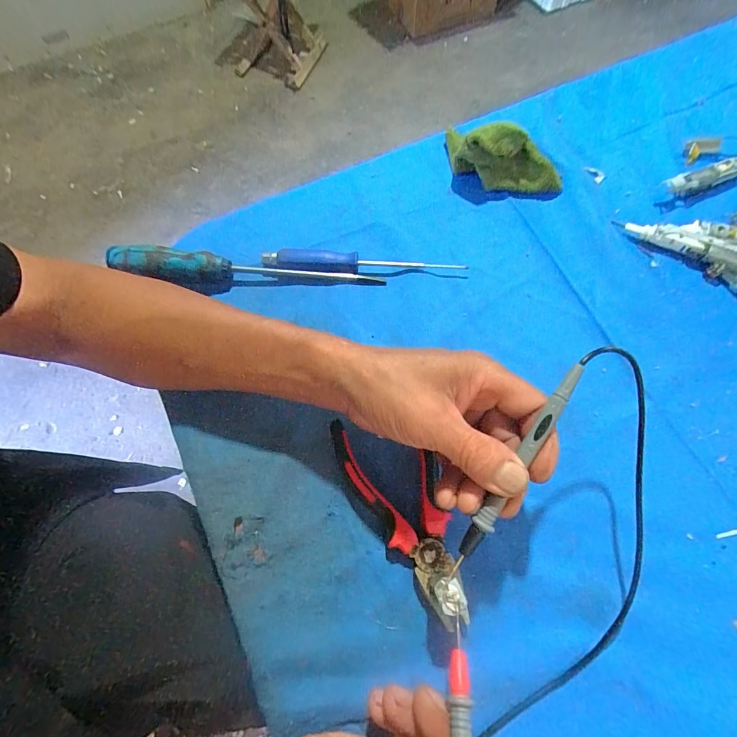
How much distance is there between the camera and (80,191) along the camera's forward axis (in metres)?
1.312

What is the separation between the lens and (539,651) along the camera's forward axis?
0.256 meters

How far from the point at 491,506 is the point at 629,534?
133 mm

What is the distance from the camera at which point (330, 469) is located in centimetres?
30.3

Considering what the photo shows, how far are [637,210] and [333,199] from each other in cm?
31.3

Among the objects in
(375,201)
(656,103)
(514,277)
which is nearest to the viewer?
(514,277)

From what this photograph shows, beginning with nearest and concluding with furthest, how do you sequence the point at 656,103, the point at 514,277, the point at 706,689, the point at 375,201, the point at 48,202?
the point at 706,689, the point at 514,277, the point at 375,201, the point at 656,103, the point at 48,202

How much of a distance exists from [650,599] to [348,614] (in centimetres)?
20.6

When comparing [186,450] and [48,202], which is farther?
[48,202]

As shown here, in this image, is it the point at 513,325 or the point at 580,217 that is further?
the point at 580,217

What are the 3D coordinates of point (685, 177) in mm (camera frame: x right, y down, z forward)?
(319, -192, 390)

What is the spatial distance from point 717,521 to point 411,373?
259mm

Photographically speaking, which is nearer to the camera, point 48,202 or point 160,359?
point 160,359

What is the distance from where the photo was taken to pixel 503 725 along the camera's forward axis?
0.239m

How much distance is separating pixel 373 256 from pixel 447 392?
0.627 ft

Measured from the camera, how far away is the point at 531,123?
0.451 m

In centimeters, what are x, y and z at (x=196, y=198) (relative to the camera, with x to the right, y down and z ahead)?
(-56.2, -55.6, 127.1)

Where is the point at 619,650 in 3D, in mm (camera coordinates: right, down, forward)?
(164, 184, 253)

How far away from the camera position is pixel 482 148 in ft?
1.269

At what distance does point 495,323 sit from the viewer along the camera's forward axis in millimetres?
357

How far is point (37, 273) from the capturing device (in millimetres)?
277

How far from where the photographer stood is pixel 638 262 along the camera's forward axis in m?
0.374

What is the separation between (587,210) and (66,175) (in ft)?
5.506
